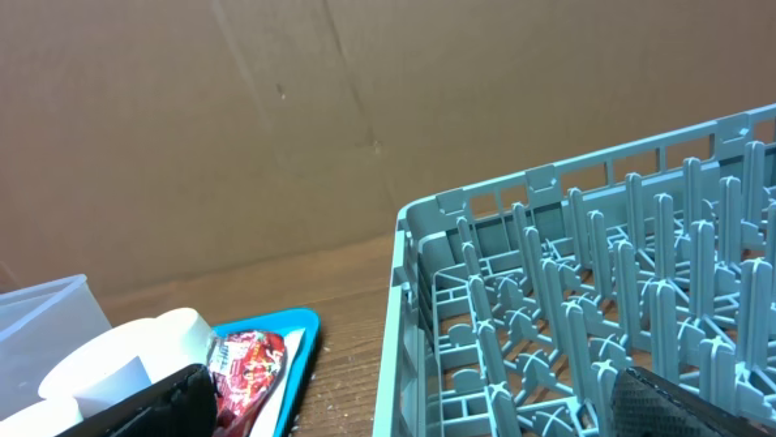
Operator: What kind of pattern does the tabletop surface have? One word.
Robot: Woodgrain
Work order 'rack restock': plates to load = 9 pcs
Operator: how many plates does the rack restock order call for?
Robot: 9 pcs
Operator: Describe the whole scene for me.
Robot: A pegged plastic rack stands on a brown wood-look surface at the right, with a plain brown panel behind it. At the lower left there's a blue tray with a shiny red packet, next to some white rounded items and a translucent container. Two dark gripper tips poke in at the bottom edge.
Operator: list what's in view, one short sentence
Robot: A grey-blue dish rack, a blue tray, a red packet, white rounded items, a translucent container and two dark gripper tips.
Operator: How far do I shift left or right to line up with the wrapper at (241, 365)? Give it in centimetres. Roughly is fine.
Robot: 16cm left to line up with the wrapper at (241, 365).
